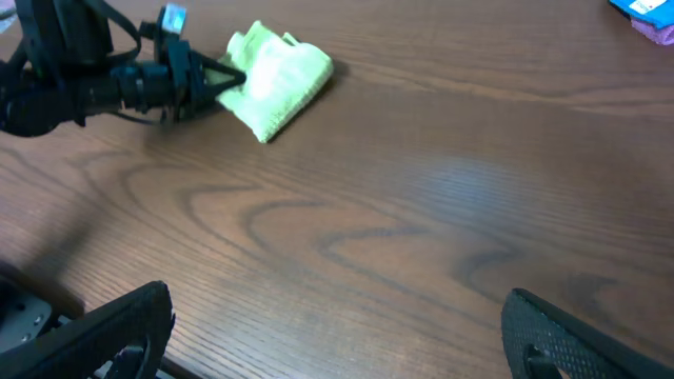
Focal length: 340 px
L/R of the cloth at (x=286, y=66) w.r.t. gripper: left
TCP advance needed to reach the cloth at (x=286, y=66): 39.6 centimeters
Cam-frame end effector up/down to face the cloth at (x=286, y=66): up
